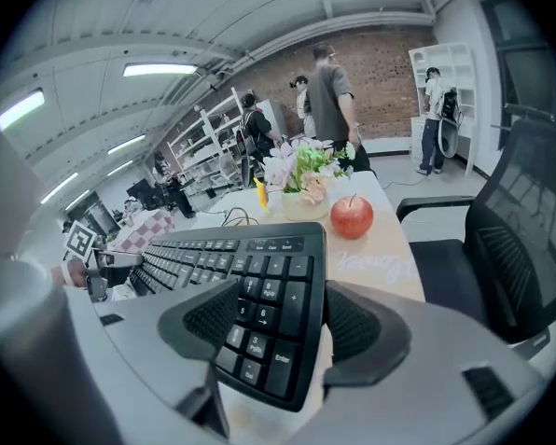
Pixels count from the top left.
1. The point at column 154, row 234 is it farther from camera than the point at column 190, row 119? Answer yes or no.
No
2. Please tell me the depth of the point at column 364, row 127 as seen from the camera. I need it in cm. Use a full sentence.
The camera depth at the point at column 364, row 127 is 211 cm.
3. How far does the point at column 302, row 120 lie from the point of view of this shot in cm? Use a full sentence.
The point at column 302, row 120 sits 246 cm from the camera.
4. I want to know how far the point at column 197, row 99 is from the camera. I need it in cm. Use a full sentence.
The range from the camera to the point at column 197, row 99 is 267 cm.
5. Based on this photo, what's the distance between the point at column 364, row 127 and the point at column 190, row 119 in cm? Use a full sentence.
A straight line from the point at column 364, row 127 to the point at column 190, row 119 would be 457 cm long.
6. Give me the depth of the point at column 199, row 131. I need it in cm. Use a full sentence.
In this image, the depth of the point at column 199, row 131 is roughly 315 cm.
